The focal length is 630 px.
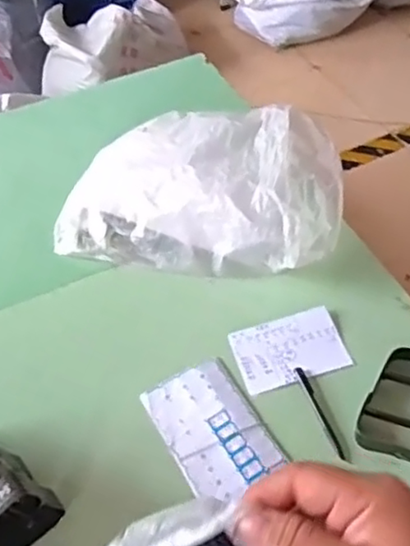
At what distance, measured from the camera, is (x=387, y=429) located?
826mm

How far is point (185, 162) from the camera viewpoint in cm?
99.7

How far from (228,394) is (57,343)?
0.971ft

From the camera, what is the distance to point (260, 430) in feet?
2.781

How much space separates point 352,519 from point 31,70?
2469 millimetres

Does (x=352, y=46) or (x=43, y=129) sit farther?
(x=352, y=46)

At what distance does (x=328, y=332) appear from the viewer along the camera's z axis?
3.087 ft

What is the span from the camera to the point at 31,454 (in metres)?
0.827

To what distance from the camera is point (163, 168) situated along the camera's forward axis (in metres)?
1.015

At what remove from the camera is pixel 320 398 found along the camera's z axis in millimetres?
872

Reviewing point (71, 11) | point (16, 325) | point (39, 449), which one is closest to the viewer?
point (39, 449)

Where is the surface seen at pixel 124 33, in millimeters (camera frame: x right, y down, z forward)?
(-291, -866, 2228)

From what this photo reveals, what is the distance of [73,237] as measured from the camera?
107.8 cm

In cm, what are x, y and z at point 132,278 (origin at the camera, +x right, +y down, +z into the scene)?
(-11.7, 0.8, 103.2)

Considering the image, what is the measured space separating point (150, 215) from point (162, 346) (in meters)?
0.209

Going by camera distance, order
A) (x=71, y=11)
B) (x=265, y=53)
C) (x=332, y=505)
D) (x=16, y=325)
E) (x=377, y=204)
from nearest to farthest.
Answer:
(x=332, y=505) → (x=16, y=325) → (x=377, y=204) → (x=71, y=11) → (x=265, y=53)

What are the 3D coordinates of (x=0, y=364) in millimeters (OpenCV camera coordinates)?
(-313, 139, 987)

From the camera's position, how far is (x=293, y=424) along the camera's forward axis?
0.848 metres

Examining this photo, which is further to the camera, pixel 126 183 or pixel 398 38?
pixel 398 38

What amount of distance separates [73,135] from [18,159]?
0.121m

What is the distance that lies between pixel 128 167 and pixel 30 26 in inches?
63.91

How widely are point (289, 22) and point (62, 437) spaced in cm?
221.0
